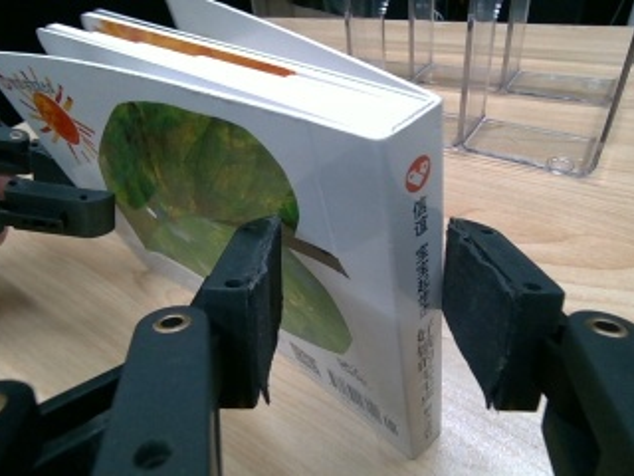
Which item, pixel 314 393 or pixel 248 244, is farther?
pixel 314 393

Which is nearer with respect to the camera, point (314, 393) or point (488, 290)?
point (488, 290)

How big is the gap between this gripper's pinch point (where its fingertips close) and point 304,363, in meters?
0.078

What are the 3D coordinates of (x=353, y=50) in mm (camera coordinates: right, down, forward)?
(25, -126, 288)

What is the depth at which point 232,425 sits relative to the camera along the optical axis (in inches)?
6.68

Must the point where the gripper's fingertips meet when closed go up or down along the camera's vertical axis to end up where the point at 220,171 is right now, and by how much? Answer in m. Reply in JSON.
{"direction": "up", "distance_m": 0.024}

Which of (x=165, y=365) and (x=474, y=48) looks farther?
(x=474, y=48)

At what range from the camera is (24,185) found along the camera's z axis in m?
0.179

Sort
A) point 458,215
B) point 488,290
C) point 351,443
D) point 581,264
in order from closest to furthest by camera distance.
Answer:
point 488,290 < point 351,443 < point 581,264 < point 458,215

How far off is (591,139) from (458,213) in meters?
0.114

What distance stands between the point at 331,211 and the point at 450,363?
0.377 ft

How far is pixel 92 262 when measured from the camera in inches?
10.32

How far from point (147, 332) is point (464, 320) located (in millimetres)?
62

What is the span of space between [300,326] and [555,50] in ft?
1.286

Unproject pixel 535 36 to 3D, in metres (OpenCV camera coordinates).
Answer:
(0.223, -0.205, 0.429)

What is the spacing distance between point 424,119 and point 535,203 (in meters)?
0.194

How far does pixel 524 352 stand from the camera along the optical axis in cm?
7.4

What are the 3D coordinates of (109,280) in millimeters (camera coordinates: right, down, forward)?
(-117, 24, 247)

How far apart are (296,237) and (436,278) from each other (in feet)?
0.112

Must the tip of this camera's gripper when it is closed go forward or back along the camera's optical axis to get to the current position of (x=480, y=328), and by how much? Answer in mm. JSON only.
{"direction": "back", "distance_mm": 29}

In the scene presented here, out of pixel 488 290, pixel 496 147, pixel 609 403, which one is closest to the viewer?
pixel 609 403

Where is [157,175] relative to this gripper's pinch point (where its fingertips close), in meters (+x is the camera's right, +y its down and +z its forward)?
(-0.069, -0.029, 0.043)

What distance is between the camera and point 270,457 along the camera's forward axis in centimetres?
15.8

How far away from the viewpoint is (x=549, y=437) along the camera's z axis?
0.234 ft

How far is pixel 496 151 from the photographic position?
11.06 inches

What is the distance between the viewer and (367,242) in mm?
86

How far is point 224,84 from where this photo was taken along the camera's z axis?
10.0 centimetres
